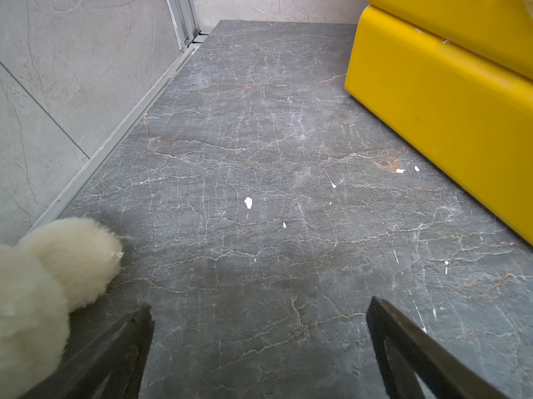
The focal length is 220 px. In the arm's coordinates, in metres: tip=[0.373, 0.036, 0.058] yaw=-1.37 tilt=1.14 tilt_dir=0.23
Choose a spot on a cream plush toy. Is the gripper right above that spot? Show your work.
Cream plush toy: pixel (11, 293)
Going straight down, the gripper lands at: (266, 334)
Error right in the picture ≈ -0.097 m
Error up in the picture ≈ 0.005 m
Picture right, in the arm's axes = (cos(yaw), sin(yaw)) = (cos(-1.37), sin(-1.37)) = (0.199, -0.980)
Picture up, in the arm's axes = (-sin(yaw), cos(yaw)) = (0.980, 0.199)
Move = error right · picture right + error up · picture up = -0.097 · (0.199, -0.980) + 0.005 · (0.980, 0.199) = (-0.014, 0.096) m
Target = tip + move = (0.373, 0.036) + (-0.014, 0.096) = (0.359, 0.132) m
Distance to move = √((-0.014)² + 0.096²) = 0.097 m
Lined up (within 0.02 m)? 0.097 ≥ 0.02, so no
